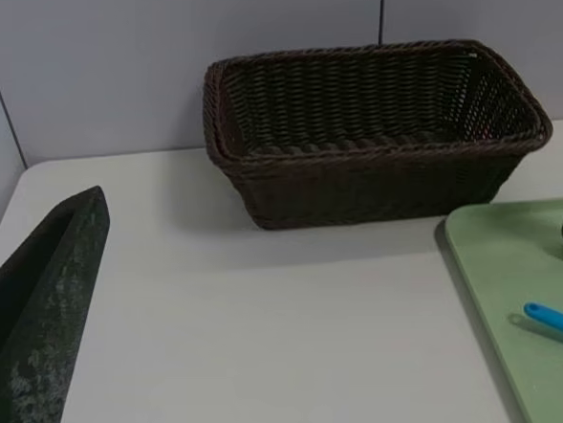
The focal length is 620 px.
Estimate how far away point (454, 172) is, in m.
0.530
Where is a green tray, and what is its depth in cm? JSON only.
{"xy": [506, 240], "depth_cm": 55.7}
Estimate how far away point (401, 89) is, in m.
0.658
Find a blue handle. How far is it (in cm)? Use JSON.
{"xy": [544, 315], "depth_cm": 46.1}
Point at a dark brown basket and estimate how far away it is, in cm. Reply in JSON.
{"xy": [370, 133], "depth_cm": 68.2}
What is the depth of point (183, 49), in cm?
63.3
